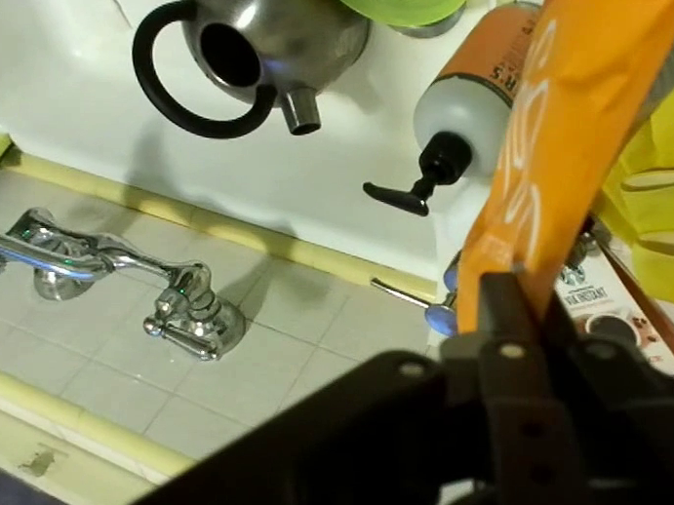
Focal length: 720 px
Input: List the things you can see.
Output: A metal kettle, a pump bottle, an orange packet, a chrome faucet, a white sink, a green item, yellow items, a printed coffee package and a black gripper are in view.
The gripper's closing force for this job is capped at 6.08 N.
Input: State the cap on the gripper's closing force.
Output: 6.08 N
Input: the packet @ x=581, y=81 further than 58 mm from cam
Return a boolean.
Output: True
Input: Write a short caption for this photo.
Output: Gripper with orange packet by a sink
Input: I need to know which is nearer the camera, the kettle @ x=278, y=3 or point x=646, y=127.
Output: Point x=646, y=127.
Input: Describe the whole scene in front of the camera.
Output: A black gripper reaches over a tiled counter beside a white sink, with an orange packet at its jaws. A metal kettle with a black handle and a pump bottle are nearby, along with a chrome faucet. Yellow items and a printed coffee package sit at the right edge.
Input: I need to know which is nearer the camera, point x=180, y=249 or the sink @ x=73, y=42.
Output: Point x=180, y=249.
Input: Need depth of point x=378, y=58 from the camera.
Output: 796 mm.
